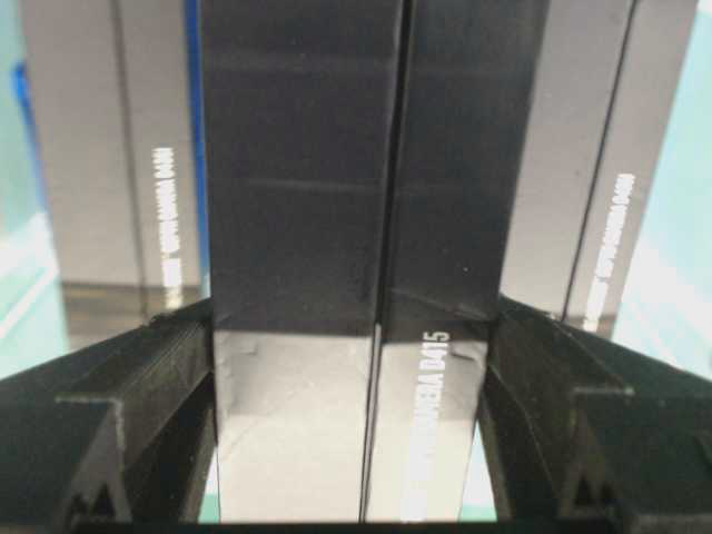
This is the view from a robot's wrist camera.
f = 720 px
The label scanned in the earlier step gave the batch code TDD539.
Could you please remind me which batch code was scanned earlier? The batch code scanned earlier was TDD539.
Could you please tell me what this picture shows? It shows a close-up, wrist-level view of a dark and grey box held between two black gripper fingers, with similar grey boxes with white lettering behind it.
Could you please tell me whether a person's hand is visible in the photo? No, there is no person's hand visible.
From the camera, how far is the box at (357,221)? approx. 123 mm
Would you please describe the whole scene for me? A box with black and grey areas fills the middle of the view, between the dark fingers of a gripper. Grey boxes with white printed text are visible on the left and right behind it. The surface in the background is a pale blue-green, and parts of the image are blurry.
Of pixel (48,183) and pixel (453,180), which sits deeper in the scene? pixel (48,183)
